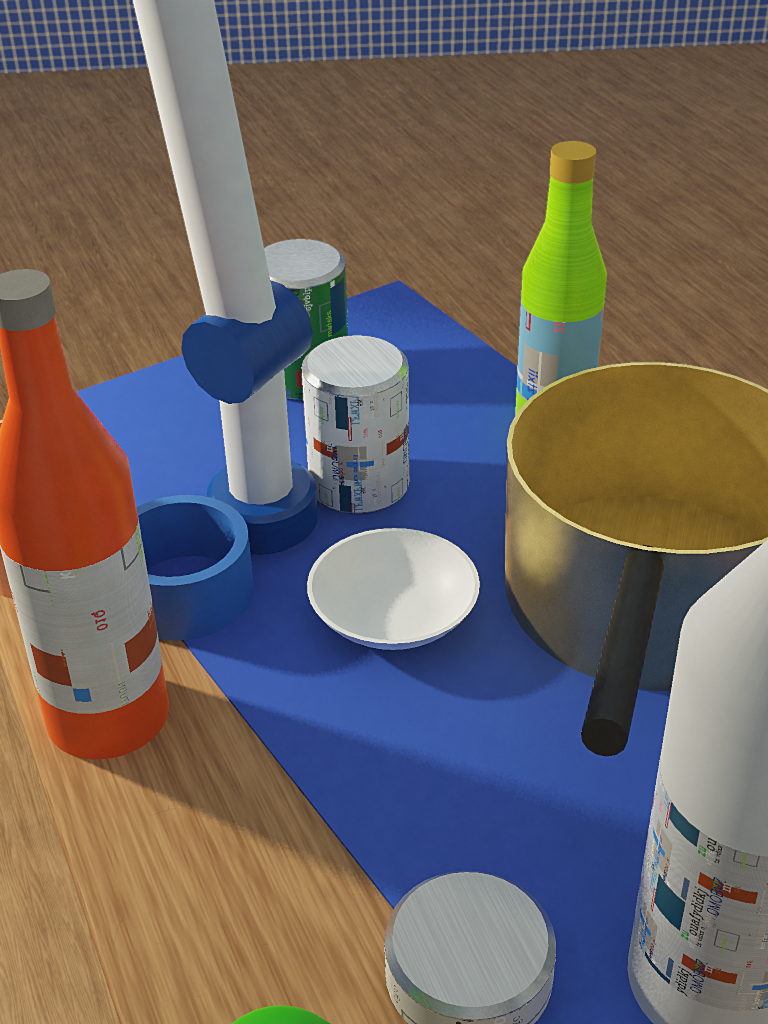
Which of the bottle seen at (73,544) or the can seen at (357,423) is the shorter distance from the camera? The bottle.
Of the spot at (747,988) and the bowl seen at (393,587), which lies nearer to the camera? The spot at (747,988).
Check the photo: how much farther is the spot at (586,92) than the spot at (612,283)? 78.4 cm.
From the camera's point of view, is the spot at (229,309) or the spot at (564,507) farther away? The spot at (564,507).
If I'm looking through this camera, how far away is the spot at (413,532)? 93.8 cm.
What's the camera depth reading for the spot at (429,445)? 106.5 cm.
